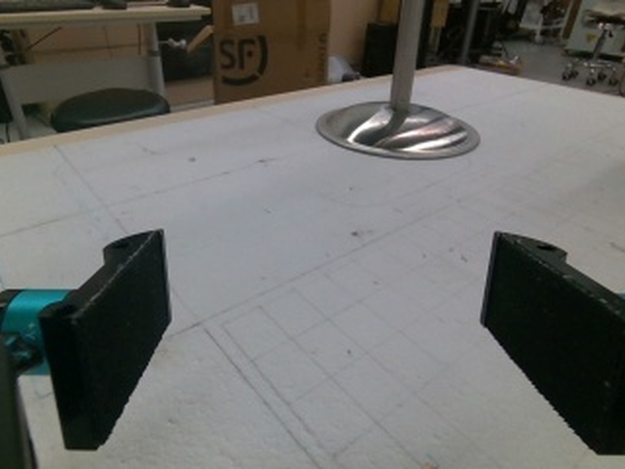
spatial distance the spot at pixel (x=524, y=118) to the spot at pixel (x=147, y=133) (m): 0.38
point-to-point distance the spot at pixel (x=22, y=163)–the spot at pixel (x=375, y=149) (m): 0.28
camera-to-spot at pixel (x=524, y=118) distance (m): 0.45
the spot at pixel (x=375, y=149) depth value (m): 0.35
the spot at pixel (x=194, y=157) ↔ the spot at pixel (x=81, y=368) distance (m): 0.29
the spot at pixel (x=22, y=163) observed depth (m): 0.31
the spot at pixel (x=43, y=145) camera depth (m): 0.35
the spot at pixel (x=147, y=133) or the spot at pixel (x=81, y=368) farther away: spot at pixel (x=147, y=133)
